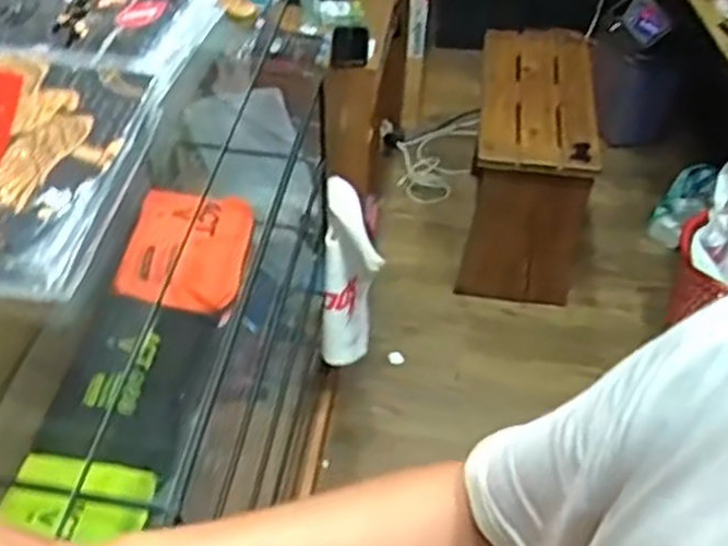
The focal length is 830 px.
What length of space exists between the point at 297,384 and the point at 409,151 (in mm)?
943

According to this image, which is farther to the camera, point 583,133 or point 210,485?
point 583,133

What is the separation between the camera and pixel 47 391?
1283 mm

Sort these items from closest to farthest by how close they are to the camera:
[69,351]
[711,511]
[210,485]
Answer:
[711,511] < [69,351] < [210,485]

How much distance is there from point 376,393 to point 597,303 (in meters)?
0.64

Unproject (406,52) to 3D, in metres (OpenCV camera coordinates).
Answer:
(0.121, -0.626, 2.375)

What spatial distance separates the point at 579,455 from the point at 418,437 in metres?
1.53

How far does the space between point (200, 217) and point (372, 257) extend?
1.128 ft

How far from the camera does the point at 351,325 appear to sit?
5.659 ft

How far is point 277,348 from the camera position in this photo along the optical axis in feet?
6.26

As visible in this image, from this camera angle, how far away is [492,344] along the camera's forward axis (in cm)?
207.2

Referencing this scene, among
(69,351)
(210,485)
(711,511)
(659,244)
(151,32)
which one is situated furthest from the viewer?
(659,244)

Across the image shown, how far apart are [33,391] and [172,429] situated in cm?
24.2

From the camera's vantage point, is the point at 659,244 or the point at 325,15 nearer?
the point at 325,15

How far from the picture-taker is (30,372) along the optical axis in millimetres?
1261

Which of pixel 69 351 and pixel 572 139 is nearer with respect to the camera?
pixel 69 351

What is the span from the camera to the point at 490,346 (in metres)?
2.07

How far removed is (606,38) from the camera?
2263mm

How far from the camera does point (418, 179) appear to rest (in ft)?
8.04

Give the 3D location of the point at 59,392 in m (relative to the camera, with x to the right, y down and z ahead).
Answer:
(-0.475, 0.186, 1.289)

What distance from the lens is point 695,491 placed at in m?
0.30

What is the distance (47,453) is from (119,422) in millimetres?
109

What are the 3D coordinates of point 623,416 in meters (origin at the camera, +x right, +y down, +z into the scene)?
(0.111, 0.061, 0.357)
